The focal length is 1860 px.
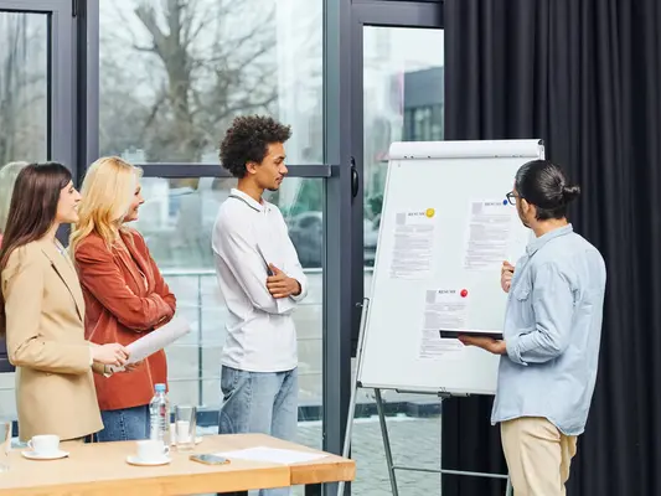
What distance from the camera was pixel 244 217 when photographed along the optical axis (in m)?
6.57

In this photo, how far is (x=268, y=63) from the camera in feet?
25.6

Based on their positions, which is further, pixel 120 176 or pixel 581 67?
pixel 581 67

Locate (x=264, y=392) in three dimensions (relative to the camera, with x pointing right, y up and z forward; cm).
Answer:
(-23, -50, 650)

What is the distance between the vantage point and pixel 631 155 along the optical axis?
8.22 metres

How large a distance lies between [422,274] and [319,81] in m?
1.25

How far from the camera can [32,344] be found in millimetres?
5257

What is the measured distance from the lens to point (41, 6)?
23.4 ft

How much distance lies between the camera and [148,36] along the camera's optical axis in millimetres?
7456

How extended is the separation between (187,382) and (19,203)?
216 centimetres

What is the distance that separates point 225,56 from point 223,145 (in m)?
0.96

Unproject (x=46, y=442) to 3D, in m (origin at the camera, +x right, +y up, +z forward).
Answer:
(-0.73, -0.50, 4.78)

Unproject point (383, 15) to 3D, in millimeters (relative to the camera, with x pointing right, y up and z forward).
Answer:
(229, 999, 8001)

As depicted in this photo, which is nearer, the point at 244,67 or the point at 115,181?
the point at 115,181

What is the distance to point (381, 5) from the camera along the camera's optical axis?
8.00 meters

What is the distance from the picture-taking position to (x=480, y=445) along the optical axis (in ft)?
25.5

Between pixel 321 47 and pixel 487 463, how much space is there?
190 centimetres

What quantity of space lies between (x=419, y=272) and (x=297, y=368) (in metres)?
0.66

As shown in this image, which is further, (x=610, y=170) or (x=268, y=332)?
(x=610, y=170)

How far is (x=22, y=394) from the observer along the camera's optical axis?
548 cm

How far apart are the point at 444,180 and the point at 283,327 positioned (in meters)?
0.99
